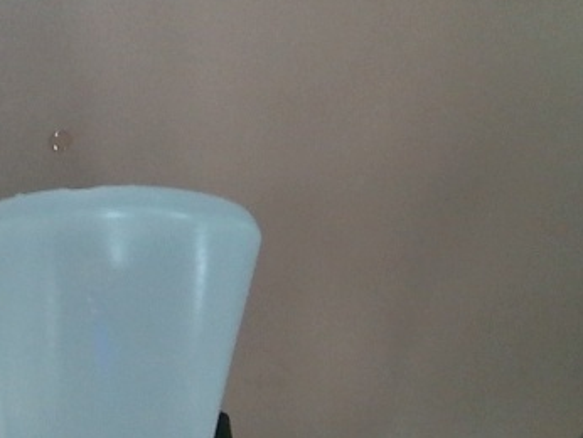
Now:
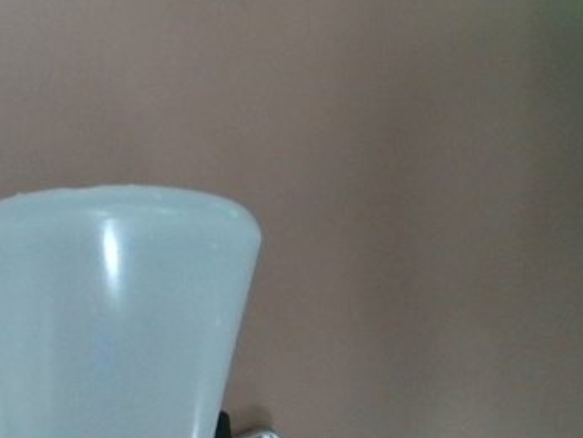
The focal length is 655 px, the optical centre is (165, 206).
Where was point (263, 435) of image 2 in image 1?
out of view
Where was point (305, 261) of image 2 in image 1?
[381, 379]
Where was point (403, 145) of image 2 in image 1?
[508, 274]
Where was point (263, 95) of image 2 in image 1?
[386, 207]
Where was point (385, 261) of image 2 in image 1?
[457, 387]
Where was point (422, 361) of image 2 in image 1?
out of view
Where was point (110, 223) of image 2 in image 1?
moved
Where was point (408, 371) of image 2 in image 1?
out of view
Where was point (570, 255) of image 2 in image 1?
out of view
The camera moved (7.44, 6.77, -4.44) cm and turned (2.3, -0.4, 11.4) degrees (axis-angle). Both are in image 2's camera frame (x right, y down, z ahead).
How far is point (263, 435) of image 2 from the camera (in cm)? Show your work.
Same point in image 1: out of view, so can't triangulate
Estimated depth ≈ 51.1 cm
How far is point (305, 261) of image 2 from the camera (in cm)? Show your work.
Same point in image 1: (381, 379)
Lens distortion: small
Corrected for the turn = (381, 379) rotated by (-2.3, 0.4, -11.4) degrees = (421, 360)
Parallax in x = 421 - 305 = 116 px
Pixels from centre = 421 - 165 = 256 px
Depth = (focal length × move right - pixels from centre × move ahead) / parallax = (655 × 7.44 - 256 × (-4.44)) / 116 = (4873.2 - (-1136.64)) / 116 = 6009.84 / 116 = 51.8 cm
